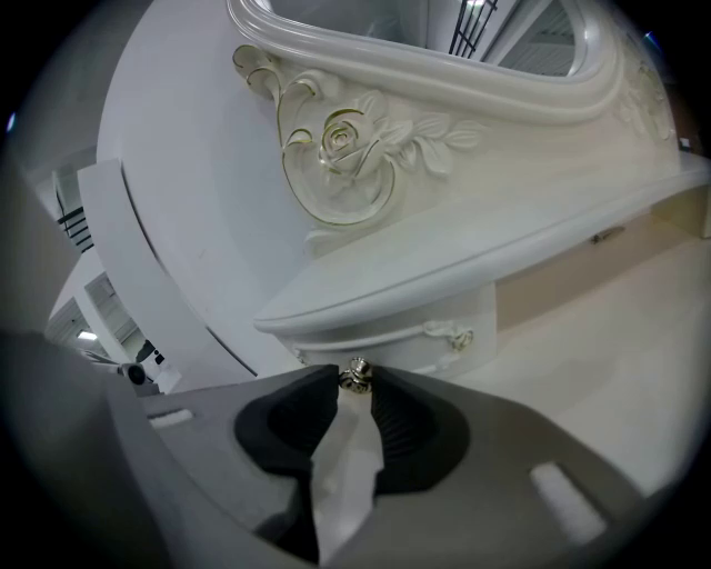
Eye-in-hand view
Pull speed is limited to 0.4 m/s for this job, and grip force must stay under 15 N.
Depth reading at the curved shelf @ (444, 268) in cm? 6.1 cm.
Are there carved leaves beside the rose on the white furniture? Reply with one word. Yes
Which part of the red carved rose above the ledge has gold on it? The carved rose isn't red; it's cream or white, with gold along some of its edges.
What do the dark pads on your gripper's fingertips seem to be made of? They seem to be made of black rubber or a similar soft plastic.
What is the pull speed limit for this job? The pull speed limit is 0.4 m/s.
